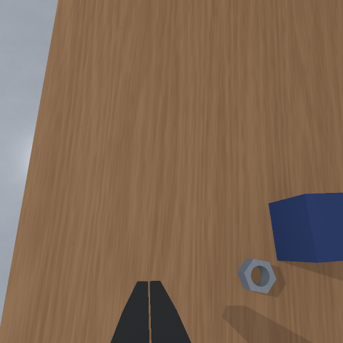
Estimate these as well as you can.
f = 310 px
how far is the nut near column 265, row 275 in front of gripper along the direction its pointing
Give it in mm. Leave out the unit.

55

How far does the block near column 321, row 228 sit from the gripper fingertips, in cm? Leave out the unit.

10.8

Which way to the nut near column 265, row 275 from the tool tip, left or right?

right

